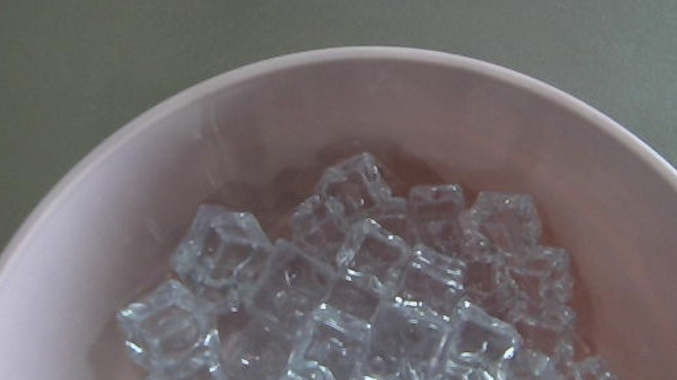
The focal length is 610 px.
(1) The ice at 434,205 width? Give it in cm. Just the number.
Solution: 1.6
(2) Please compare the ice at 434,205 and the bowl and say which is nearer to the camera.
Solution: bowl
